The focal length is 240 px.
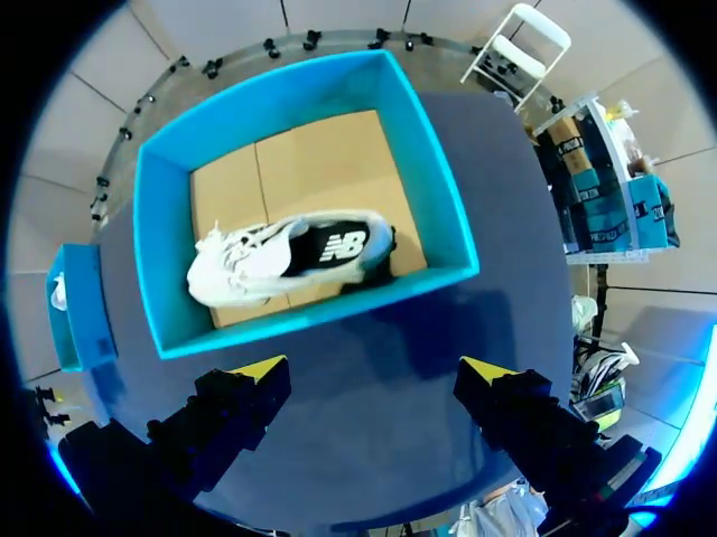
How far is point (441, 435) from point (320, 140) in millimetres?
558

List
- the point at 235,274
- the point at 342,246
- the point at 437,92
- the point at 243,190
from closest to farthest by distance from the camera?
the point at 235,274, the point at 342,246, the point at 243,190, the point at 437,92

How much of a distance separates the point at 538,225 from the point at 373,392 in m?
0.422

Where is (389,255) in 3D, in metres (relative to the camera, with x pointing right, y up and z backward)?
(0.021, 0.028, -0.339)

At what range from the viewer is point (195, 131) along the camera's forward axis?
0.213 m

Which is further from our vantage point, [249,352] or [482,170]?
[482,170]

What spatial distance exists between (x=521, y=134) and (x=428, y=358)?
0.484m

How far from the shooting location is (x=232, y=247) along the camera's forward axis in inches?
9.18

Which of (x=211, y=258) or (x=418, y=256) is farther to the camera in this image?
(x=418, y=256)

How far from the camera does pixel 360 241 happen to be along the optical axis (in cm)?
28.5

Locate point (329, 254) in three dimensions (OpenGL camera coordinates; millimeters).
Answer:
(-56, 26, -288)

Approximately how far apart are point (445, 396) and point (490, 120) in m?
0.529

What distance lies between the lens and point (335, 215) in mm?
248

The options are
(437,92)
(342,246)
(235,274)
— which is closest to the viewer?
(235,274)

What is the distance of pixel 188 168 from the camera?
28.5cm

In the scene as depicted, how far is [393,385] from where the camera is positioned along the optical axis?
0.346 meters

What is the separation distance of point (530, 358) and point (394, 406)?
0.279 metres

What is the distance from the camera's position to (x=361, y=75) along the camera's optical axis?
0.773ft

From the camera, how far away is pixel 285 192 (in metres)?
0.322

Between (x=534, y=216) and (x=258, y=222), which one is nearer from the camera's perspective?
(x=258, y=222)

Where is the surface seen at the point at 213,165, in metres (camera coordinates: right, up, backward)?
(-0.279, 0.191, -0.305)

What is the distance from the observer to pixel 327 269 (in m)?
0.289

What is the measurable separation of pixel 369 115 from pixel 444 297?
1.054 ft
